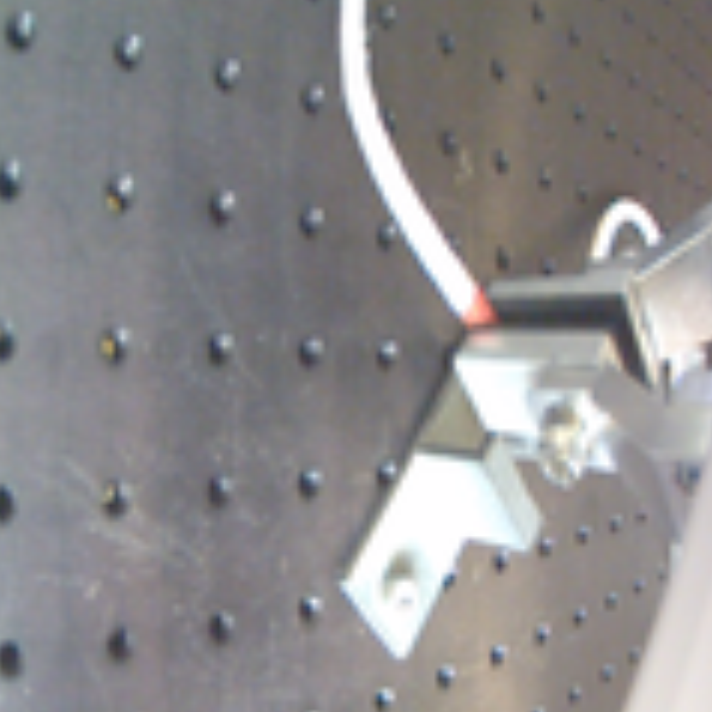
[request] Next, the distance between the fixture at pixel column 457, row 523 and the point at column 2, row 625. Report lengths in centimetres.
[reply] 12.2
[request] Using depth, how far is the point at column 625, row 679 from the point at column 62, row 320 (centimetres)?
[reply] 25.4
[request] From this vantage point, how far off is the fixture at pixel column 457, row 523 (centimetres)?
[reply] 18.0
